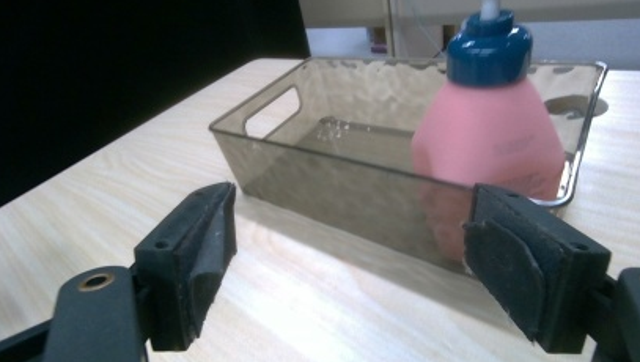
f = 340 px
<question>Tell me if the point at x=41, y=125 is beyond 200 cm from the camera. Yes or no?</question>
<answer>no</answer>
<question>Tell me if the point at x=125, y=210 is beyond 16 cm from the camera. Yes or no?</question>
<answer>yes</answer>
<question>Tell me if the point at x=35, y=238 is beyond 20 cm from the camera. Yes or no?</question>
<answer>yes</answer>
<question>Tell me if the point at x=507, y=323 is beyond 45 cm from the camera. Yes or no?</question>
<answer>no</answer>
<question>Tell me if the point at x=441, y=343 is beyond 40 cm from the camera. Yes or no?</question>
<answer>no</answer>
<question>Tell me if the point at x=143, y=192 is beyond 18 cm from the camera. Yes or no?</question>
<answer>yes</answer>
